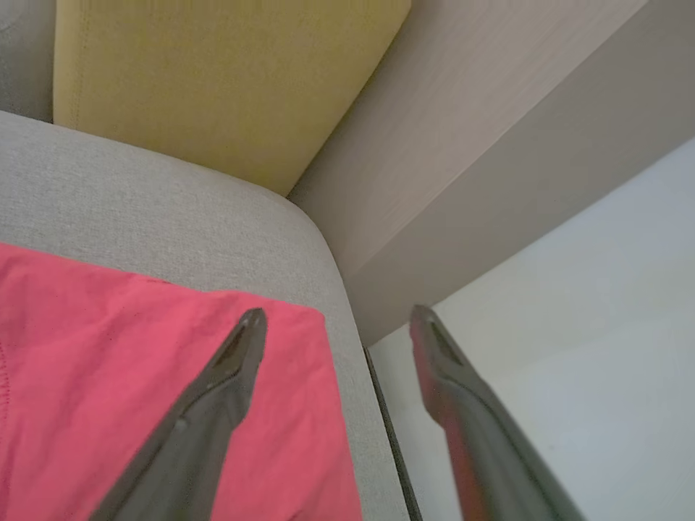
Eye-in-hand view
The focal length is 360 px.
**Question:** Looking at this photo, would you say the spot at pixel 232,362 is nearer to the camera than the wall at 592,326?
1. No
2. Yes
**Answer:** 2.

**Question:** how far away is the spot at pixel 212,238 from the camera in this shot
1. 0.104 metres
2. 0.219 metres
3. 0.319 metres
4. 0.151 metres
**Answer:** 3.

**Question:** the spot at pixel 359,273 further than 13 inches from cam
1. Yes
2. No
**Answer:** 1.

